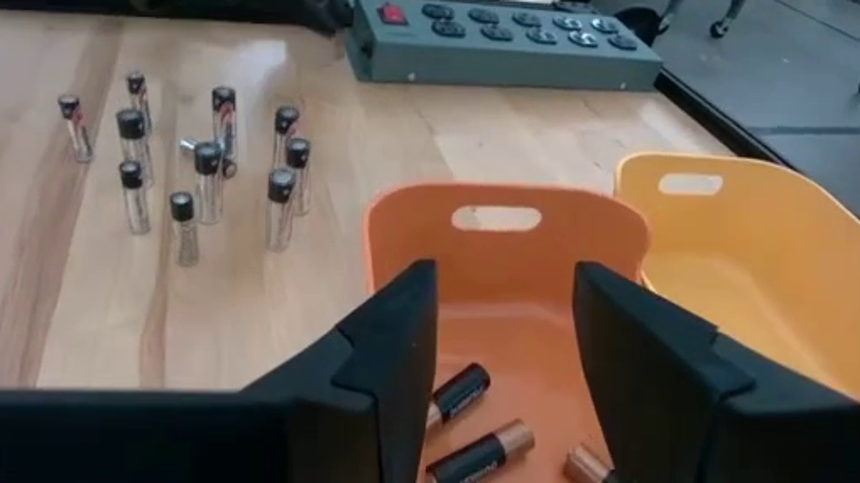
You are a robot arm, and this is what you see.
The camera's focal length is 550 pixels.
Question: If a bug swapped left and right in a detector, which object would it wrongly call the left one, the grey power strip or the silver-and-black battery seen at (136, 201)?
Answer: The grey power strip

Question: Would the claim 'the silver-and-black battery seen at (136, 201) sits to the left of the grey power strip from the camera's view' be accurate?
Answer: Yes

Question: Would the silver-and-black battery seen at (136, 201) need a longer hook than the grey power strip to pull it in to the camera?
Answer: No

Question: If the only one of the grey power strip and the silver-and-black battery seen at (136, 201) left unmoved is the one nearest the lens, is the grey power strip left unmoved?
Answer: No

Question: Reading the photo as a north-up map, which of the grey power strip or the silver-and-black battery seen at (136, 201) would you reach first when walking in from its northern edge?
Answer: The grey power strip

